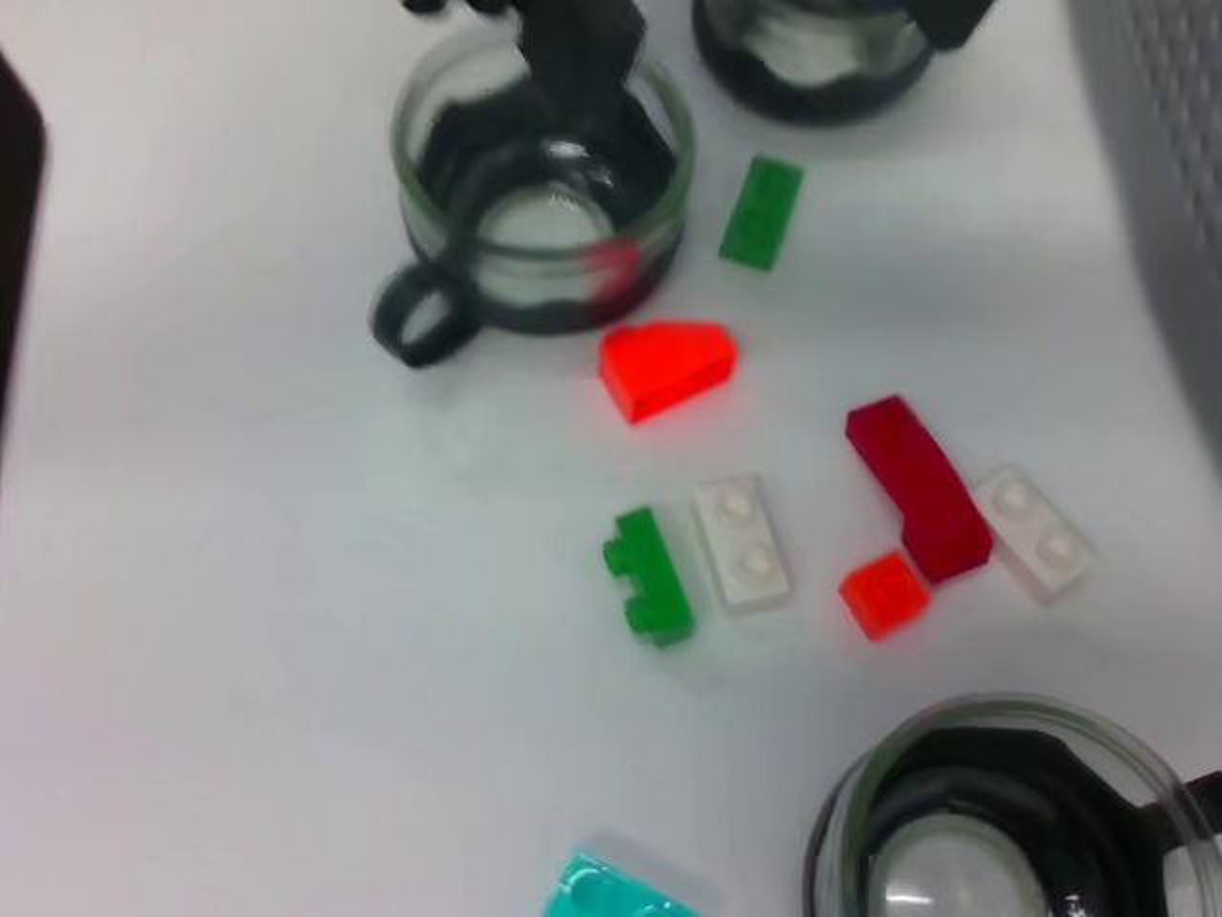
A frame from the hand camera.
Prompt: At what distance from the camera does the green block located at x=753, y=237 appear in inches? Round it. Spell it out.
Response: thirteen inches

